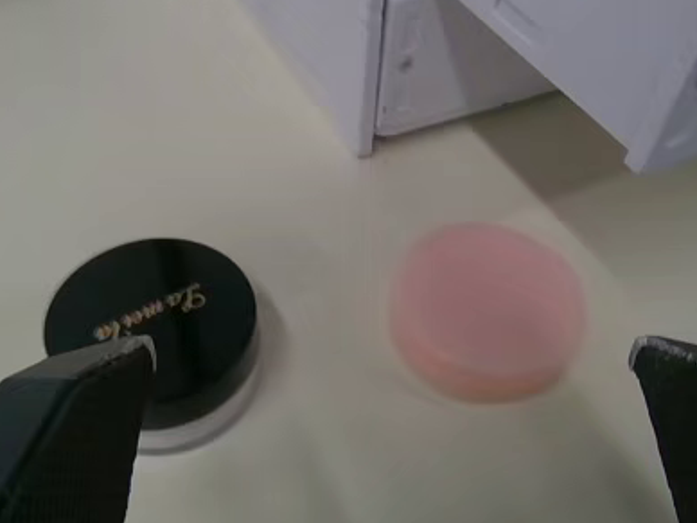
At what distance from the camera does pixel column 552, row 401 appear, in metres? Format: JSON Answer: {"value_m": 0.197}
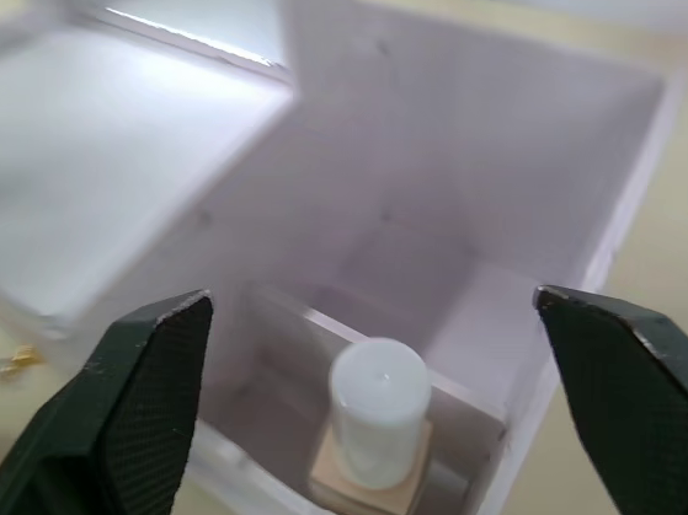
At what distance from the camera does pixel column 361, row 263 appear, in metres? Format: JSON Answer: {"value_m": 0.272}
